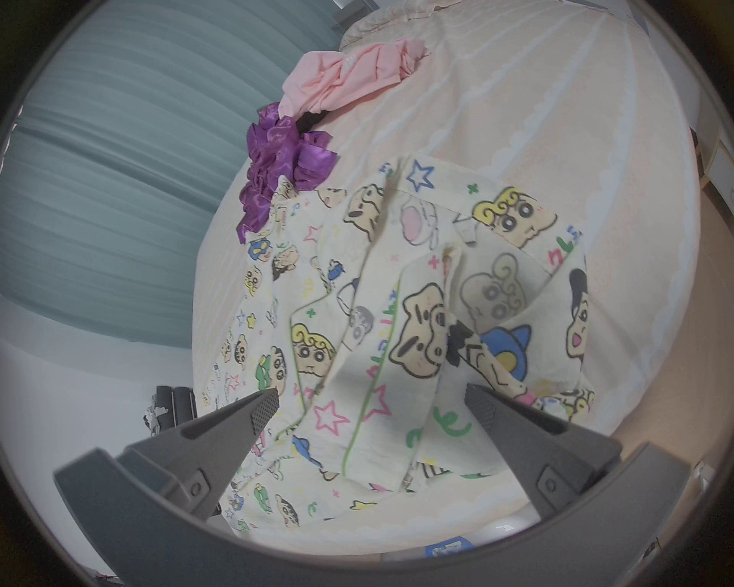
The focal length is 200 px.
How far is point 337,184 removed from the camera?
0.234 metres

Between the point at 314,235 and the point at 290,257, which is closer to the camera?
the point at 314,235

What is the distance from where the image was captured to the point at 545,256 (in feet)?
0.267

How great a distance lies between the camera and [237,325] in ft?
0.982

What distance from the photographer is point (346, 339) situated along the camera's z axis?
15.9cm

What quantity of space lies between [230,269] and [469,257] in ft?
1.642

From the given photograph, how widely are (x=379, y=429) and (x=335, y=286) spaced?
114mm

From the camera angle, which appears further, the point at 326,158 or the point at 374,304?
the point at 326,158

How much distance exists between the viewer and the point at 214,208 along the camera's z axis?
1143 mm

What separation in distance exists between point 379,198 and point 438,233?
53 mm

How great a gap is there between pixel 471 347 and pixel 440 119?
221mm

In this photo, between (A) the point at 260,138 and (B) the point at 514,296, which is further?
(A) the point at 260,138

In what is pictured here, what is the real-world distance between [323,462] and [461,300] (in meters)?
0.140

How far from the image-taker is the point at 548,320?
0.229 feet

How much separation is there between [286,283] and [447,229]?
0.179 meters

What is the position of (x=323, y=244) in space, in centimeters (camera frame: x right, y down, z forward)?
(-4.0, -4.6, 17.8)

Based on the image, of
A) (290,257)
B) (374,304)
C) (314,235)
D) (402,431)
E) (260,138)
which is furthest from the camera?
(260,138)

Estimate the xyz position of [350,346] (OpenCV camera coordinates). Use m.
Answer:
(-0.013, 0.041, 0.155)

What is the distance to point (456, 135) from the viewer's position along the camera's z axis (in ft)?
0.469

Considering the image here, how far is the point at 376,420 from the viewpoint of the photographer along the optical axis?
100 millimetres

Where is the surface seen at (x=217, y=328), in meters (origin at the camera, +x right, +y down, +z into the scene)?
(-0.351, 0.080, 0.395)

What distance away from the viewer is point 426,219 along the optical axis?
14.2 cm

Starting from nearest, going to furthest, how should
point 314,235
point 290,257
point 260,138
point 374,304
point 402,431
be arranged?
point 402,431 < point 374,304 < point 314,235 < point 290,257 < point 260,138
